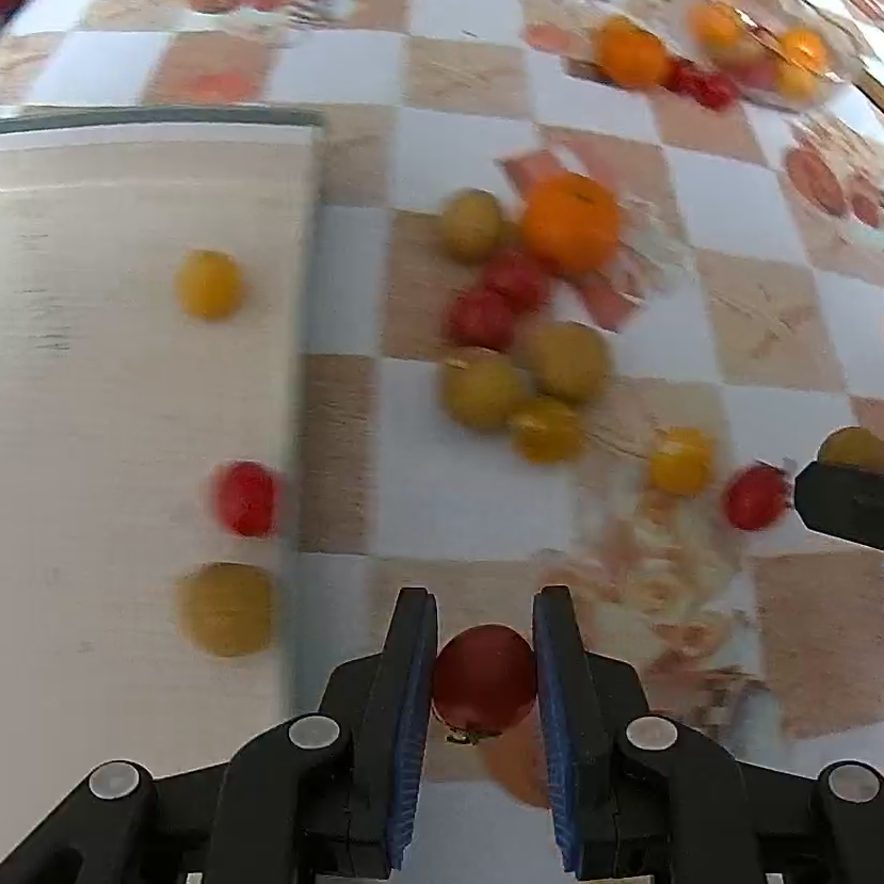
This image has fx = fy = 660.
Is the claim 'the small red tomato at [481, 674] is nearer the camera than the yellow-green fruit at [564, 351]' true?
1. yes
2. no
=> 1.
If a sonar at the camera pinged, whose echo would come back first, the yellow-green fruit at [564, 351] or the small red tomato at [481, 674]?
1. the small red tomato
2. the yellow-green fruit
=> 1.
